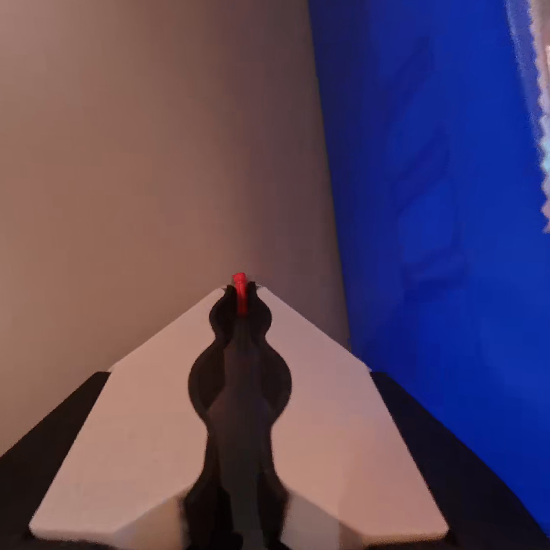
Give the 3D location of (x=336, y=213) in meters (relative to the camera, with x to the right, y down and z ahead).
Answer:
(0.021, -0.021, 0.166)

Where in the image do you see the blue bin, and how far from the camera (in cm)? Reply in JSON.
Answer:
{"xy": [421, 206], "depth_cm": 10.9}

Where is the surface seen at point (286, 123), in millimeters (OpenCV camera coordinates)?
(3, -57, 181)

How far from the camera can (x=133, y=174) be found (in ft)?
0.526

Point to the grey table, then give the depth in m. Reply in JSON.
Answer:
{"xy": [72, 127], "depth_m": 0.160}

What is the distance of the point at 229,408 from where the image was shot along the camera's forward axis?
14.3 cm

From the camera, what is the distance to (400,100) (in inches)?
4.72

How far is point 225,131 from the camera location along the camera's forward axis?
6.85 inches

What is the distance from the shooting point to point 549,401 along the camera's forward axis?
0.070m

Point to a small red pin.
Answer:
(241, 290)

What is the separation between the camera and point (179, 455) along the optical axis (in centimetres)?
7.0

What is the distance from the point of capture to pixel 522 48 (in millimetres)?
79

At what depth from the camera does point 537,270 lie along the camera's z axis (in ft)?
0.240
